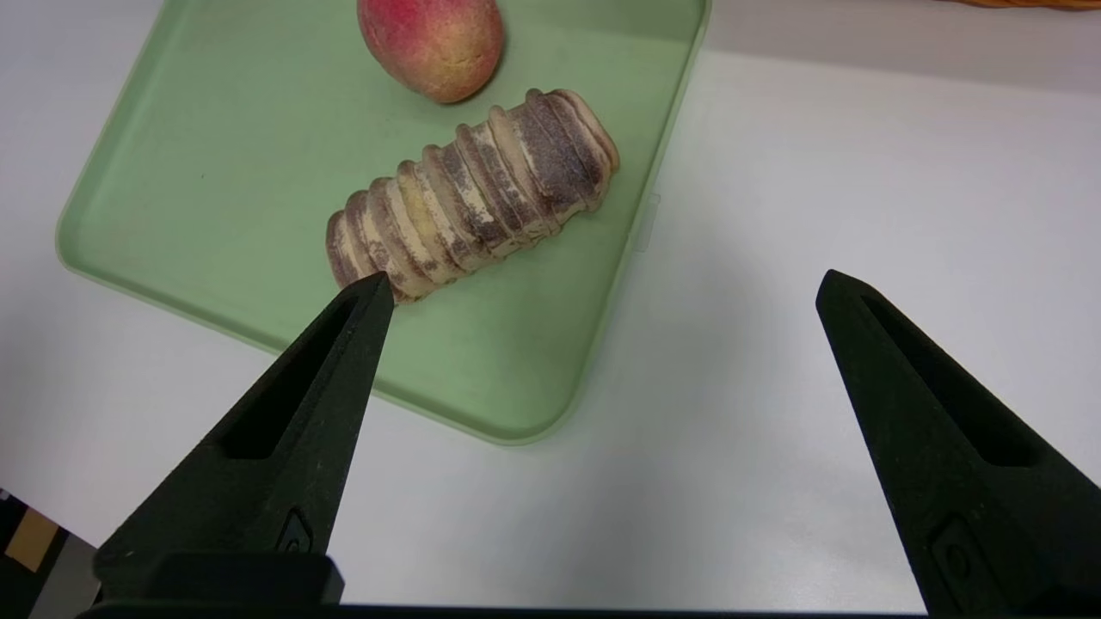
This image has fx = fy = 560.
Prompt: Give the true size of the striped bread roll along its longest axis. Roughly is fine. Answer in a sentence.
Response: The longest visible dimension of the striped bread roll is 6 inches.

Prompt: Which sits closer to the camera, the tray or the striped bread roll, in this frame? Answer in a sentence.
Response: From the camera's viewpoint, the closer of the tray and the striped bread roll is the striped bread roll.

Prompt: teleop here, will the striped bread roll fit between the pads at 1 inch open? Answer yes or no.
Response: no

